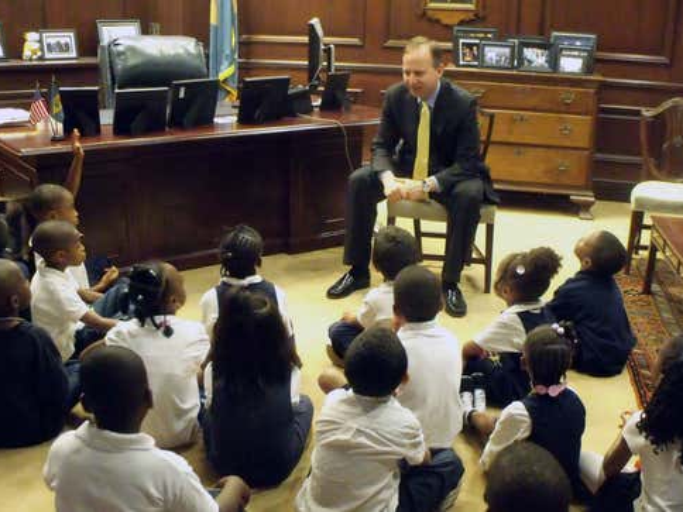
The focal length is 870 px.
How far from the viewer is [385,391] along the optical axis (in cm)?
217

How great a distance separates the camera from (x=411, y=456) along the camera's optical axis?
2215 mm

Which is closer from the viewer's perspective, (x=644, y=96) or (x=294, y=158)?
(x=294, y=158)

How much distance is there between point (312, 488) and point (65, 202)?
6.16 ft

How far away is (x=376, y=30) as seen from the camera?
662cm

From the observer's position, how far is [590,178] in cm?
582

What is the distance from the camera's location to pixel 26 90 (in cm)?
587

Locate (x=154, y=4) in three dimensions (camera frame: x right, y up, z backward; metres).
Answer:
(-1.37, 1.84, -6.47)

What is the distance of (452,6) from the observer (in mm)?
6364

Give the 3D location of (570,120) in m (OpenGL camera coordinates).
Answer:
(1.52, 0.90, -5.74)

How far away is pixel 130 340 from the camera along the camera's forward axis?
2657 millimetres

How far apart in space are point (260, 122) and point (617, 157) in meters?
2.89

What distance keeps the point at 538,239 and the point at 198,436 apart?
9.88ft

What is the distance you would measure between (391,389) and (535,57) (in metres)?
4.23

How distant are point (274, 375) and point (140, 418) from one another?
0.56 metres

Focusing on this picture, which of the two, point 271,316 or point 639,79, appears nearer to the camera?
point 271,316

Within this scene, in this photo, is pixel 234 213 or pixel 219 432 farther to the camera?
pixel 234 213

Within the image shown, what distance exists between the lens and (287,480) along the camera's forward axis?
266 centimetres

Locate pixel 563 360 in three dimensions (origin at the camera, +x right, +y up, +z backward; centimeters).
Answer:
(59, -28, -228)

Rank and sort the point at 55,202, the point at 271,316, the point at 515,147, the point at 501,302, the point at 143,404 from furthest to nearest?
the point at 515,147 → the point at 501,302 → the point at 55,202 → the point at 271,316 → the point at 143,404

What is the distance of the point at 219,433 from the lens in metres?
2.53

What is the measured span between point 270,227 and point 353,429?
9.07ft

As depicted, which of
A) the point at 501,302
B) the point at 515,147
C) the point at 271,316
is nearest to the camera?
the point at 271,316
